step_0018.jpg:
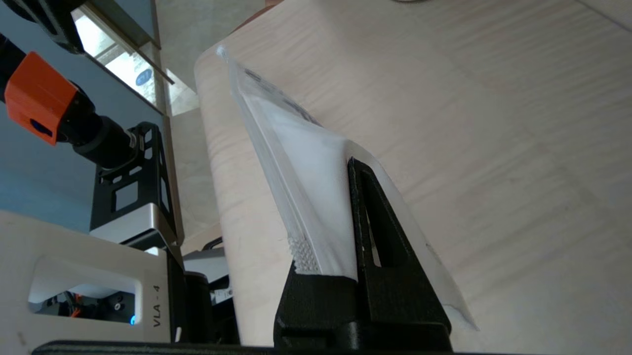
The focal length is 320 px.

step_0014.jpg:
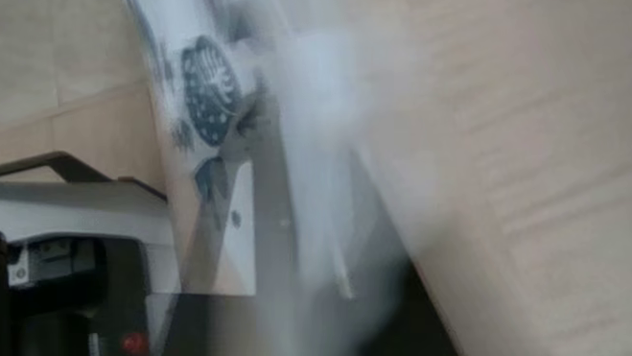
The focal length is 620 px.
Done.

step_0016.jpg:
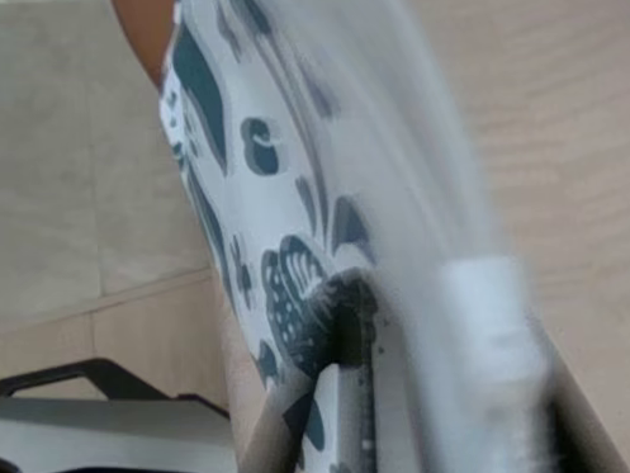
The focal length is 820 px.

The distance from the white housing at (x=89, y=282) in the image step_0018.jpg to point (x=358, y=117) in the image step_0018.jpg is 40.7 centimeters.
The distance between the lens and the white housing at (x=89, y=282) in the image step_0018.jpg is 41.0 centimeters.
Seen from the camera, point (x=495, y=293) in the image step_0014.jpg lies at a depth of 24.1 centimeters.
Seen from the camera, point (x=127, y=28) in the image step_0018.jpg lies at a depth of 208.0 centimeters.
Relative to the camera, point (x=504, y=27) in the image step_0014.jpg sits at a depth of 28.6 centimeters.
